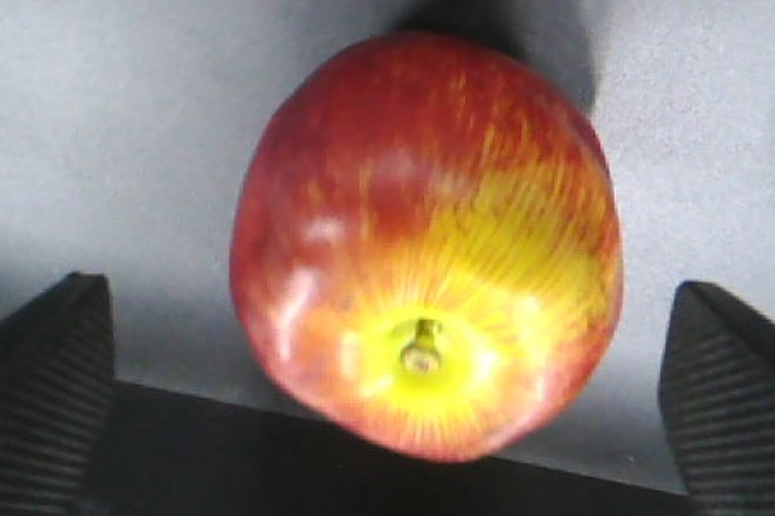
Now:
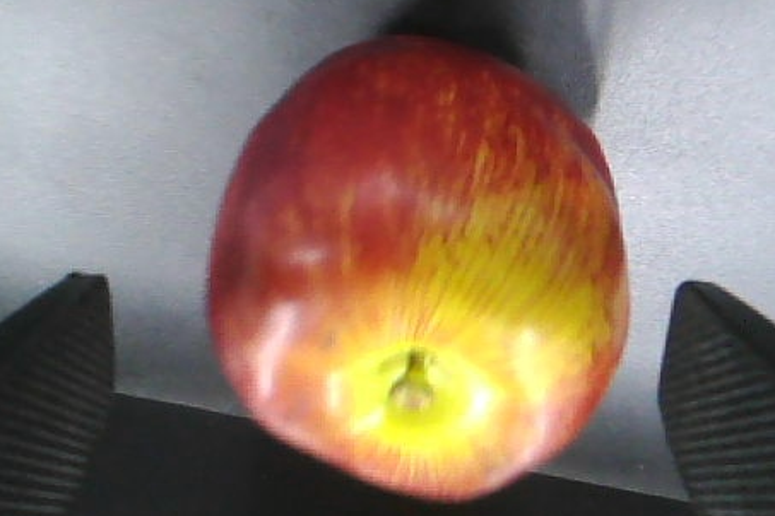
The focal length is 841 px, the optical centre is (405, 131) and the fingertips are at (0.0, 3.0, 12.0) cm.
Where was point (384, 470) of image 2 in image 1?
[391, 432]
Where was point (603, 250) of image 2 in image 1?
[599, 227]
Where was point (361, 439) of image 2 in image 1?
[372, 402]
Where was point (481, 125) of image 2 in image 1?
[489, 109]
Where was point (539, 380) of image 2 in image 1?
[539, 345]
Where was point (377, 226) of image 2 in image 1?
[393, 197]
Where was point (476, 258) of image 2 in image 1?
[483, 229]
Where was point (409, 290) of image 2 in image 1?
[422, 256]
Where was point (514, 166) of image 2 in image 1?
[519, 147]
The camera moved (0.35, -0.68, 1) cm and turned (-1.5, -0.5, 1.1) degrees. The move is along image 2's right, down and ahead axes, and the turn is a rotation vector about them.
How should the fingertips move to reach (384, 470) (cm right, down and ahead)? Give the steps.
Same point in image 1: (391, 432)
Lens distortion: small
With the camera's turn undone = (391, 432) rotated by (1.5, 0.5, -1.1) degrees = (404, 408)
Shift in y = 408 - 470 = -62 px
Pixels from centre = 408 - 131 = 277 px
Depth = (focal length × move down - pixels from centre × move ahead) / shift = (841 × (-0.68) - 277 × 1) / (-62) = (-571.88 - 277) / (-62) = -848.88 / (-62) = 13.7 cm
Right of the camera = (x - centre x) × depth / focal length = (384 - 405) × 13.7 / 841 = -0.3 cm
Down from the camera = (y - centre y) × depth / focal length = (470 - 131) × 13.7 / 841 = 5.5 cm
Offset = (right, down, depth) - fingertips = (-0.3, 5.5, 13.7) - (0.0, 3.0, 12.0) = (-0.3, 2.5, 1.7) cm
Between the fingers? no
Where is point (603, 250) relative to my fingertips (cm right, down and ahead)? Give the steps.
Same point in image 1: (599, 227)
Lens distortion: small
With the camera's turn undone = (599, 227) rotated by (1.5, 0.5, -1.1) degrees = (608, 201)
Shift in y = 201 - 250 = -49 px
Pixels from centre = 201 - 131 = 70 px
Depth = (focal length × move down - pixels from centre × move ahead) / shift = (841 × (-0.68) - 70 × 1) / (-49) = (-571.88 - 70) / (-49) = -641.88 / (-49) = 13.1 cm
Right of the camera = (x - centre x) × depth / focal length = (603 - 405) × 13.1 / 841 = 3.1 cm
Down from the camera = (y - centre y) × depth / focal length = (250 - 131) × 13.1 / 841 = 1.9 cm
Offset = (right, down, depth) - fingertips = (3.1, 1.9, 13.1) - (0.0, 3.0, 12.0) = (3.1, -1.1, 1.1) cm
Between the fingers? maybe
